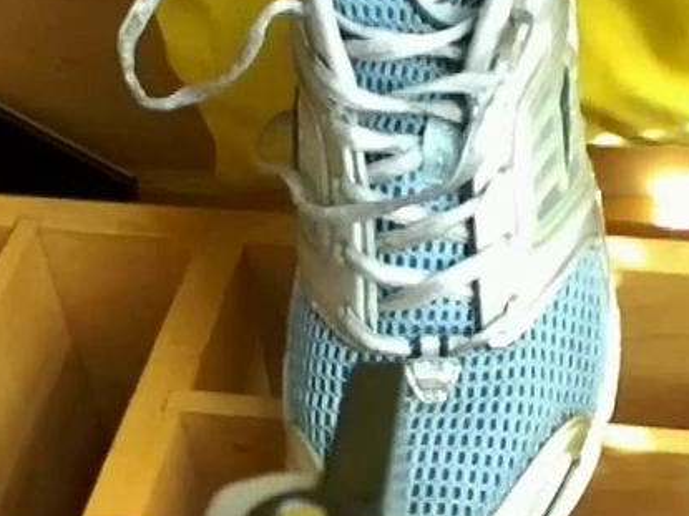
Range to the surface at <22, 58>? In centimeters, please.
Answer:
62.4 cm
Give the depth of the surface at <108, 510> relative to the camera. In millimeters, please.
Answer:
373 mm
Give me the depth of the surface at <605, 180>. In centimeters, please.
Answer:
60.6 cm
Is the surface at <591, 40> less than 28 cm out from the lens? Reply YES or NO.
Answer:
NO
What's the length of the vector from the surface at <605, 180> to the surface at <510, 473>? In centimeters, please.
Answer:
30.6 cm
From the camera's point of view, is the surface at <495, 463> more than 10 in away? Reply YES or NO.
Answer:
YES
